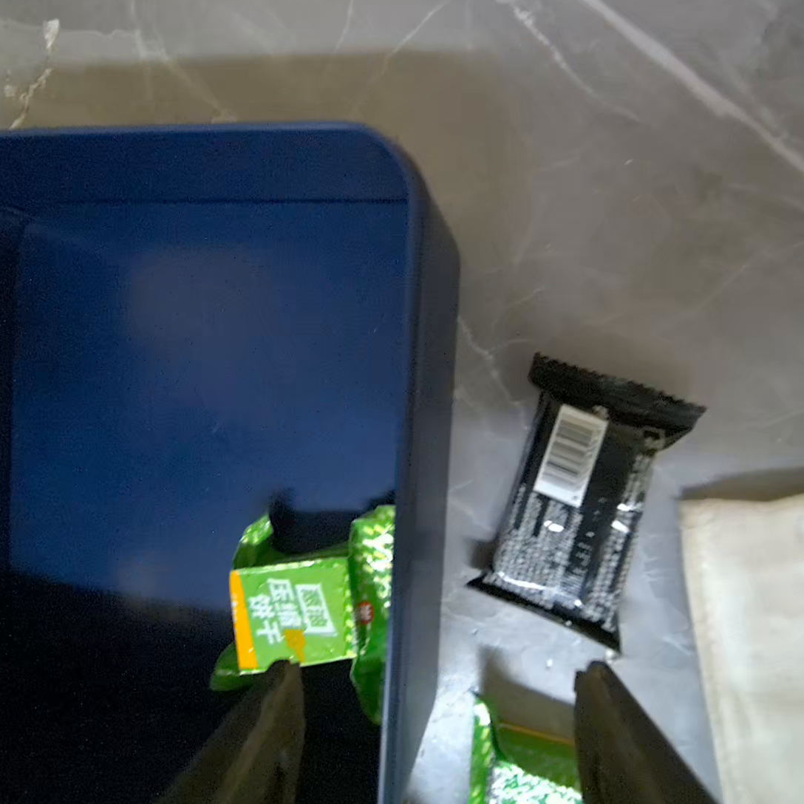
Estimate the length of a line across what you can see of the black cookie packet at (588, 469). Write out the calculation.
True size: about 7.6 cm
Edge pixels: (538, 612), (621, 378)
Size in pixels = sqrt((621 - 538)^2 + (612 - 378)^2) = 248 px
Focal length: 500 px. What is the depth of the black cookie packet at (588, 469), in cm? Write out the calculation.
Depth = focal length * true size / size in pixels = 500 * 7.6 / 248 = 15.3 cm
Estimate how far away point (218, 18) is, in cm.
19.2
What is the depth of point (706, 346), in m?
0.164
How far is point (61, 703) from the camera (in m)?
0.191
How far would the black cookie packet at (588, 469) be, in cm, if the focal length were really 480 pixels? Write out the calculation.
Depth = focal length * true size / size in pixels = 480 * 7.6 / 248 = 14.7 cm
